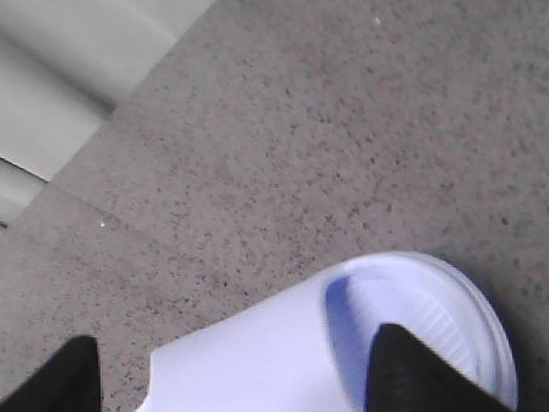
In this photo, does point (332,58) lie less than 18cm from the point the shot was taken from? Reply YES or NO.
NO

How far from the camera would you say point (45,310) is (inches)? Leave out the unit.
18.4

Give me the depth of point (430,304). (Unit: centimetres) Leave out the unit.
21.2

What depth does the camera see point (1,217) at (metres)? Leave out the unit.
0.617

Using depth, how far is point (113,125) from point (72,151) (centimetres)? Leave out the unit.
6.3

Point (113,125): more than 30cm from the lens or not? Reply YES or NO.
YES

